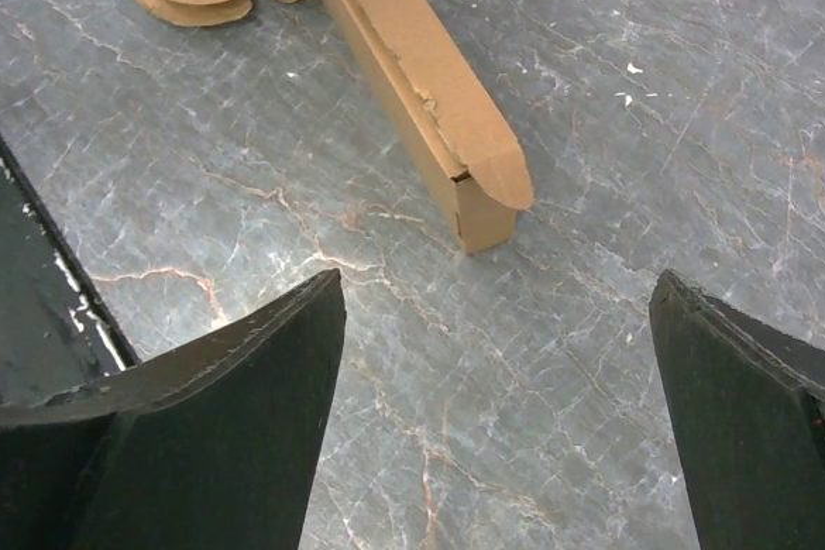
forward gap from the gripper tips along the gripper's pointing direction to the cardboard at (454, 130): 9.3 centimetres
sideways alignment to the cardboard at (454, 130): 1.7 centimetres to the left
